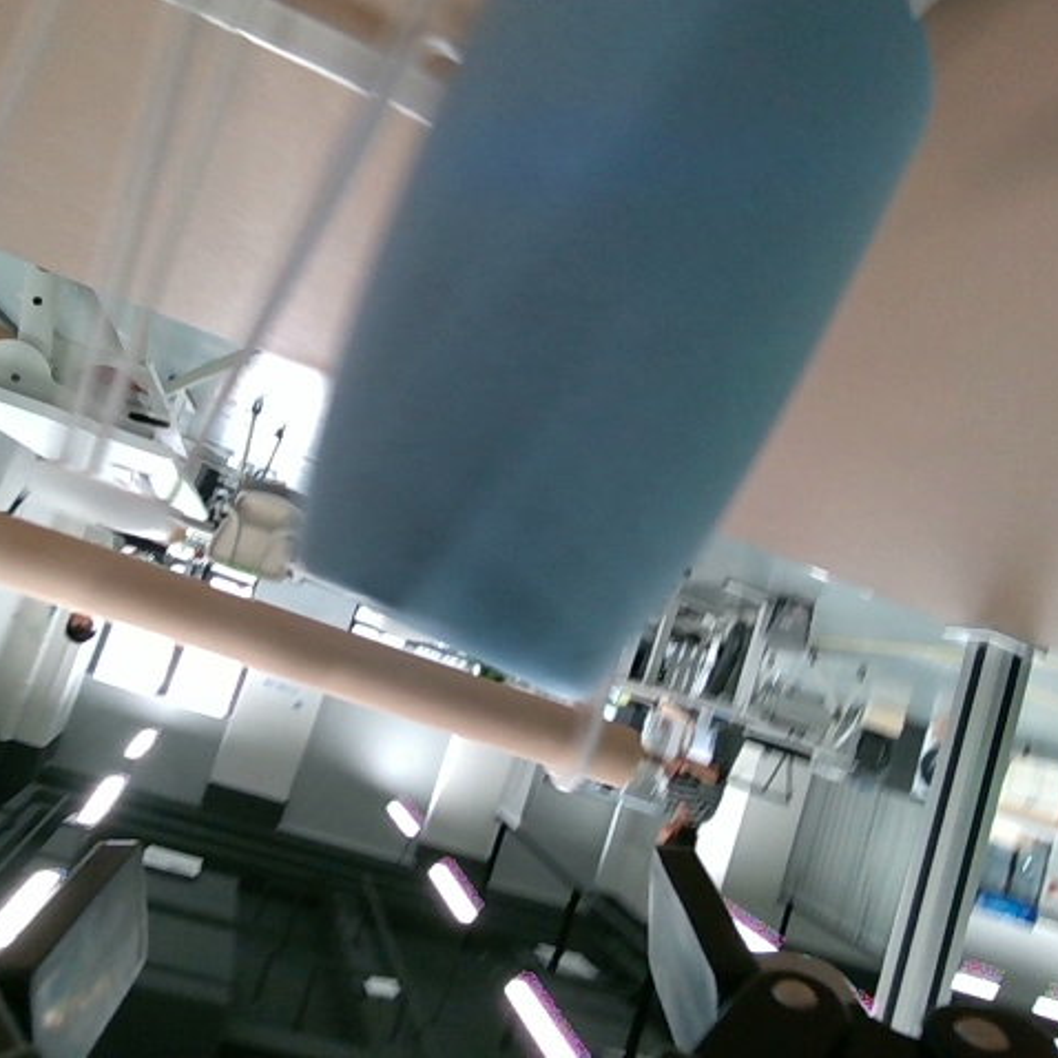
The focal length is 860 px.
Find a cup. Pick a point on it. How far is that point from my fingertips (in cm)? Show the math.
Where the fingertips would meet: at (402, 860), depth: about 16.4 cm
Cup: at (629, 306), depth: about 11.6 cm
Ahead = object depth - fingertip depth = 11.6 - 16.4 = -4.8 cm
Right of the fingertips: about 3.4 cm
Down from the fingertips: about -9.3 cm
Straight-line distance = sqrt(ahead^2 + right^2 + down^2) = sqrt((-4.8)^2 + 3.4^2 + (-9.3)^2) = 11.0 cm
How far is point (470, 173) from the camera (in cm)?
11.9
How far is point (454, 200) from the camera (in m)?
0.120
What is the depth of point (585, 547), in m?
0.123
